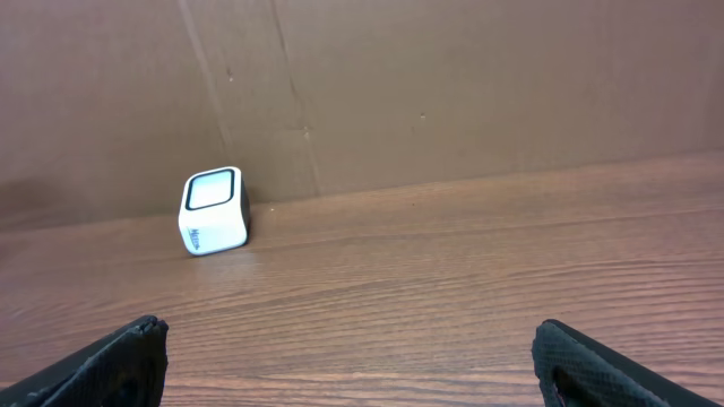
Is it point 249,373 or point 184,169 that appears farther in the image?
point 184,169

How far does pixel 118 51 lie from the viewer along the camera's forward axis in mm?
590

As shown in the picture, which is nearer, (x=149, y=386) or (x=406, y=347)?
(x=149, y=386)

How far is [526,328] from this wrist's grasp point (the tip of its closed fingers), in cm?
27.5

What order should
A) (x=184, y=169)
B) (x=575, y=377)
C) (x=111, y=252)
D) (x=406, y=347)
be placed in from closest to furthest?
(x=575, y=377) < (x=406, y=347) < (x=111, y=252) < (x=184, y=169)

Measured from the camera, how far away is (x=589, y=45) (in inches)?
19.76

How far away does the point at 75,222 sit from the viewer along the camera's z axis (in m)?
0.764

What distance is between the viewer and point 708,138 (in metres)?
0.534

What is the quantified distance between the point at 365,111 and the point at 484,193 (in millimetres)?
224

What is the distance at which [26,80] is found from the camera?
63.8 cm

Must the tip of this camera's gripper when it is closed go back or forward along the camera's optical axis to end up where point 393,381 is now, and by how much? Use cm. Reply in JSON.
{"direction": "forward", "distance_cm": 19.7}

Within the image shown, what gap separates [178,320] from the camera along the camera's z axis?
41.0cm

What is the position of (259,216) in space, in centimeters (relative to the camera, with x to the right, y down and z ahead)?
(-16.8, 2.5, 62.1)

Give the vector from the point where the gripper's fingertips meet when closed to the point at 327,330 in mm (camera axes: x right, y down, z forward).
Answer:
(-30, 90, 260)

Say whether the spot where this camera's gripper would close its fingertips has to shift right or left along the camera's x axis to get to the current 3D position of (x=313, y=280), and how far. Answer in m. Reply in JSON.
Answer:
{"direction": "left", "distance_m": 0.052}

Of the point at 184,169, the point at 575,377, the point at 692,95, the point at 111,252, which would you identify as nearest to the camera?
the point at 575,377

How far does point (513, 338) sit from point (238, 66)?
20.89 inches

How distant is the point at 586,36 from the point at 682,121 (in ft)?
0.641

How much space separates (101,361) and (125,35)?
2.188 ft

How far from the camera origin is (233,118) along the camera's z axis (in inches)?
24.17

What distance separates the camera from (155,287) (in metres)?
0.479

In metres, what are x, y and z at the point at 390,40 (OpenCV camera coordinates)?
(0.047, -0.235, 0.532)

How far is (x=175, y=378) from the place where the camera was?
1.095ft

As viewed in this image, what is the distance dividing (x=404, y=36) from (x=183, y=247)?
460mm

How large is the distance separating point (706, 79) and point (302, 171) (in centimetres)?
60.5

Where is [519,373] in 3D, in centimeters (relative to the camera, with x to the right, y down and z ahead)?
(12.3, 13.1, 27.9)

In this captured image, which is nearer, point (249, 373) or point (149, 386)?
point (149, 386)
